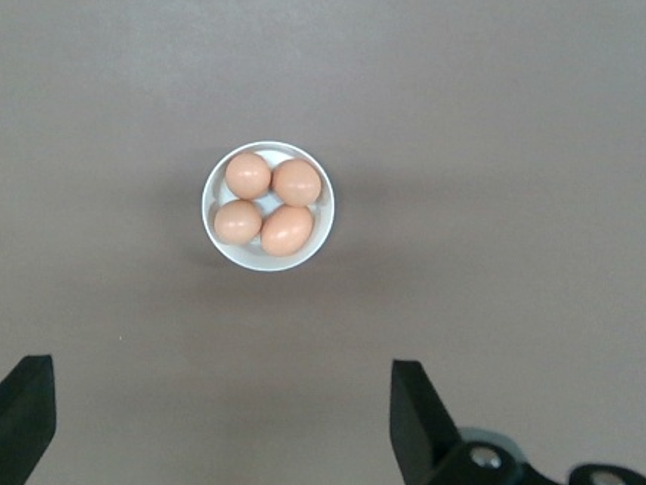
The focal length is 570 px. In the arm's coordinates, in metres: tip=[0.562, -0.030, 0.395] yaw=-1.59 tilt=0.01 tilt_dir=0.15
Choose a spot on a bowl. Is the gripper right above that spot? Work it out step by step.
Bowl: pixel (268, 207)
Going straight down, the gripper lands at: (250, 189)
Gap right in the picture ≈ 0.015 m
Gap up in the picture ≈ -0.023 m
Picture right, in the arm's axes = (cos(yaw), sin(yaw)) = (cos(-1.59), sin(-1.59)) = (-0.019, -1.000)
Picture up, in the arm's axes = (-sin(yaw), cos(yaw)) = (1.000, -0.019)
Move = gap right · picture right + gap up · picture up = 0.015 · (-0.019, -1.000) + (-0.023) · (1.000, -0.019) = (-0.023, -0.015) m
Goal = tip + move = (0.562, -0.030) + (-0.023, -0.015) = (0.539, -0.045) m
Length of the move = √((-0.023)² + (-0.015)²) = 0.027 m
Lined up (within 0.02 m)? 0.027 ≥ 0.02, so no
